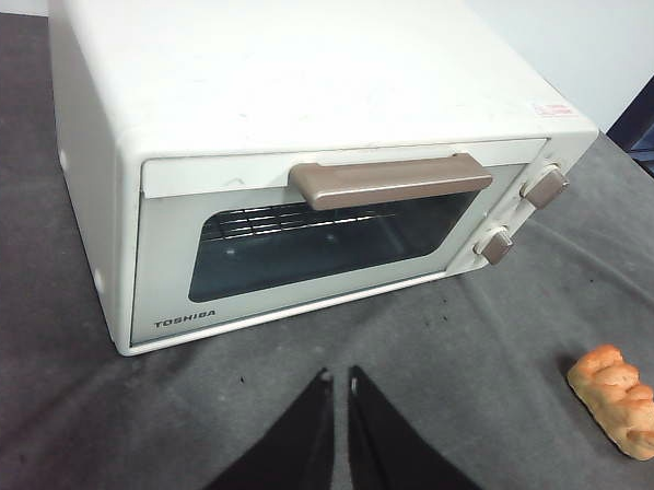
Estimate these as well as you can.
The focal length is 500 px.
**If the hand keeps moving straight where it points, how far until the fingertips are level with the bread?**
about 26.5 cm

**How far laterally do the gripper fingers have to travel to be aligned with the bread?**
24.8 cm right

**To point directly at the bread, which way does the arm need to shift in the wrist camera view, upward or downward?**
down

